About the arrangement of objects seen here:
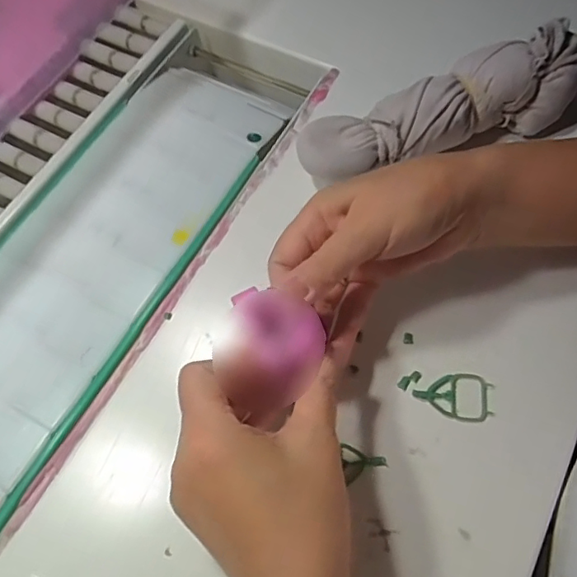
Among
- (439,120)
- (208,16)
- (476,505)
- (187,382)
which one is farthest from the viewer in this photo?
(208,16)

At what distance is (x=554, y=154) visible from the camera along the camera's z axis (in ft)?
0.94

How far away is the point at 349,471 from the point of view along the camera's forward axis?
307 mm

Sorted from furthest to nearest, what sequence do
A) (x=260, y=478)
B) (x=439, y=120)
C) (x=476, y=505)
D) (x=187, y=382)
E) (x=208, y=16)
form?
1. (x=208, y=16)
2. (x=439, y=120)
3. (x=476, y=505)
4. (x=187, y=382)
5. (x=260, y=478)

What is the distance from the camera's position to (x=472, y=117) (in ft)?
1.20

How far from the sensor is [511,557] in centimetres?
28.4

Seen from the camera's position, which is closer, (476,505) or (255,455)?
(255,455)

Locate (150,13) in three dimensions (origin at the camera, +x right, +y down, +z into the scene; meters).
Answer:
(-0.121, -0.244, 0.484)

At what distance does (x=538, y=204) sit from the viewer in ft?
0.94

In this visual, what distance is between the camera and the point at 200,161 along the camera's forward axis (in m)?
0.40

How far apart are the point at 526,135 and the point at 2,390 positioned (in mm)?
388

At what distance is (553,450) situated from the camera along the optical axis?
0.30 m

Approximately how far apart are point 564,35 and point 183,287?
1.006ft

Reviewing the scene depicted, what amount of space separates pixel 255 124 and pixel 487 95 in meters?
0.17

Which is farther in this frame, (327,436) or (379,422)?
(379,422)

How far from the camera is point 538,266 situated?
1.151 ft

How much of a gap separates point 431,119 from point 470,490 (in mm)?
229

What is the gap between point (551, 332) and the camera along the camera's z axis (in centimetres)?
32.9

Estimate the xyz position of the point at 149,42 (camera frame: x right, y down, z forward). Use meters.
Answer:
(-0.116, -0.208, 0.460)

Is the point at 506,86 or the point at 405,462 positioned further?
the point at 506,86

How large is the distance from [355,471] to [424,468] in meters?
0.04

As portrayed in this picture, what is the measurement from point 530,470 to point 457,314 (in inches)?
3.90

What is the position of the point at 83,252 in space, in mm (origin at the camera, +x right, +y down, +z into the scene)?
(-135, -24, 370)
